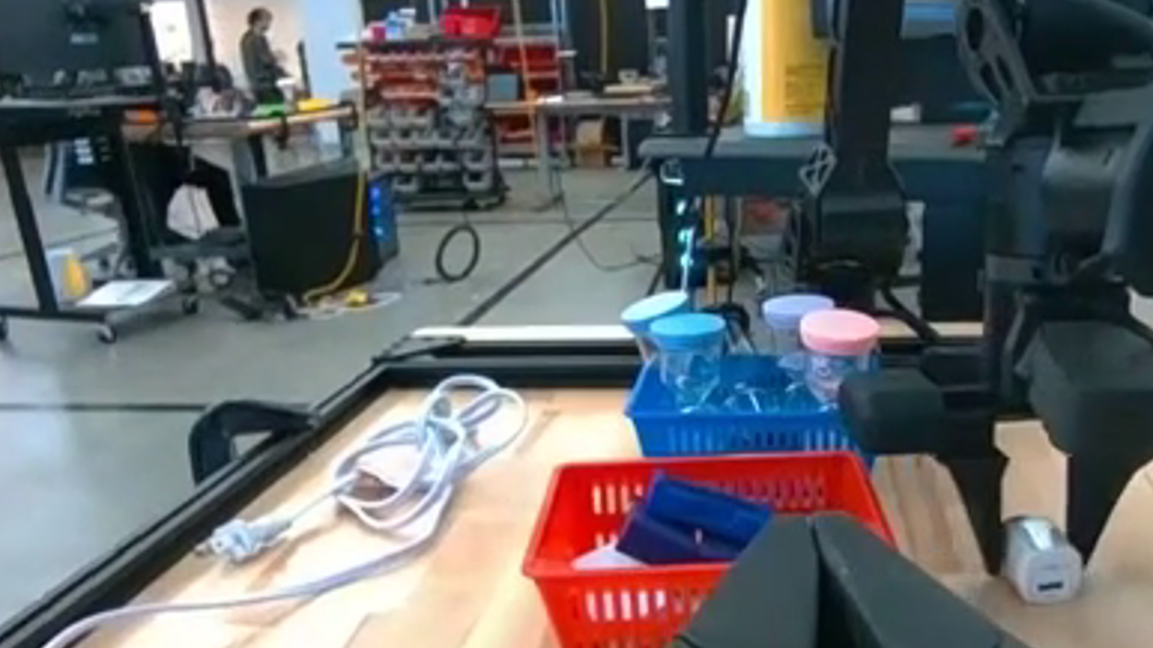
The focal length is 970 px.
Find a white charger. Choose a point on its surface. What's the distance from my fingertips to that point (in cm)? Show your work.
Where the fingertips would meet: at (812, 551), depth ≈ 11.0 cm
White charger: at (1043, 568), depth ≈ 44.4 cm
Ahead = object depth − fingertip depth = 44.4 − 11.0 = 33.4 cm
Right of the fingertips ≈ 13.8 cm
Down from the fingertips ≈ 6.7 cm
Total distance = √(ahead² + right² + down²) = √(33.4² + 13.8² + 6.7²) = 36.8 cm
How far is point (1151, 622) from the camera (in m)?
0.430
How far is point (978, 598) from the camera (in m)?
0.454
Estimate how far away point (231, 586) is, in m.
0.482
